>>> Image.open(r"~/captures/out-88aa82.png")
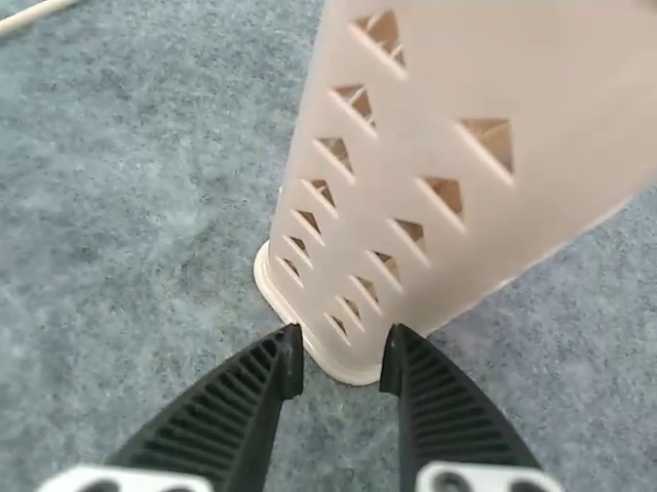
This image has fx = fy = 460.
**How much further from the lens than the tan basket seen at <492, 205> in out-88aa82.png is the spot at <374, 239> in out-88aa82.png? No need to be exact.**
3 centimetres

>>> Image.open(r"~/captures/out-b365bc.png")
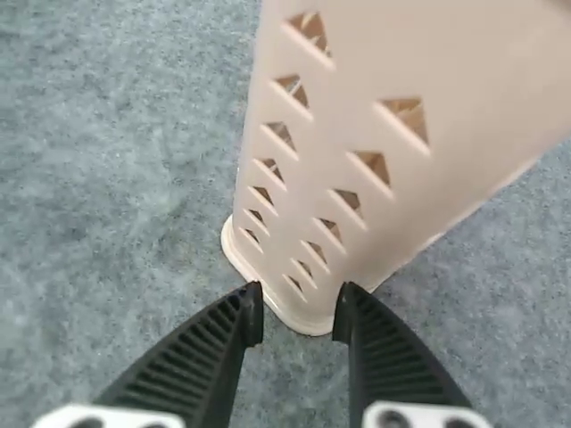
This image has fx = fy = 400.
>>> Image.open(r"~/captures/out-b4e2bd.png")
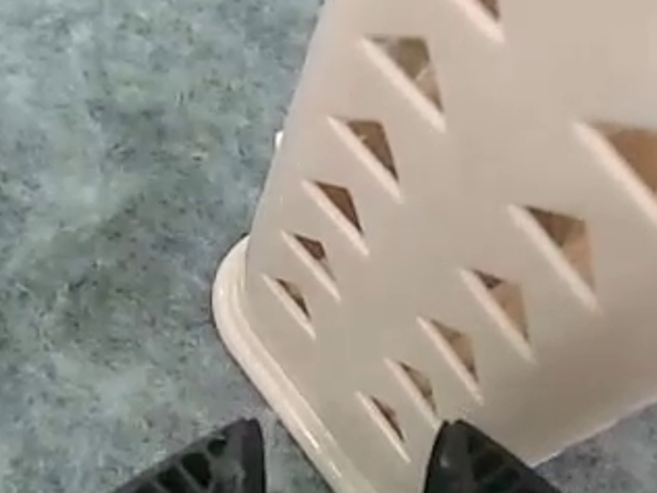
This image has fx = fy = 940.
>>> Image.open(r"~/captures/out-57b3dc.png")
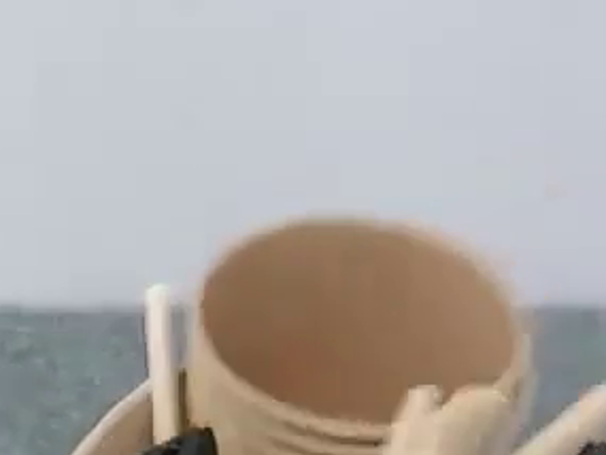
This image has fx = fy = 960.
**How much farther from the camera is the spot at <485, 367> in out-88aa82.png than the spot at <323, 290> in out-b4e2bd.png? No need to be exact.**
3 centimetres

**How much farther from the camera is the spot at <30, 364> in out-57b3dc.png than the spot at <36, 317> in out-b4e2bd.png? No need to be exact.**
29 centimetres

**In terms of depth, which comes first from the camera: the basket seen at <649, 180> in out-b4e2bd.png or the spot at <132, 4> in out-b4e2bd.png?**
The basket seen at <649, 180> in out-b4e2bd.png

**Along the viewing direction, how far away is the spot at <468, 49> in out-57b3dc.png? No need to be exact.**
48 centimetres

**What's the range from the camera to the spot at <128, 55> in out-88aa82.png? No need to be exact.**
21 centimetres

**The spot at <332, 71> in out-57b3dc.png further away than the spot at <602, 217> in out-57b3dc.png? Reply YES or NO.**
NO

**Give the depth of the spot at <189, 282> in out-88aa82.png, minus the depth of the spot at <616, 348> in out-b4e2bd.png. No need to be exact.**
6 centimetres

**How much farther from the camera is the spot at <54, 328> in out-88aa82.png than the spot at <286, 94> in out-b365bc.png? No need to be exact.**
5 centimetres

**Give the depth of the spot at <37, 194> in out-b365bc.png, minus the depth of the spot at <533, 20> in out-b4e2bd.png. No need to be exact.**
8 centimetres

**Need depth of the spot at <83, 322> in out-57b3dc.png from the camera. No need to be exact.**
49 centimetres

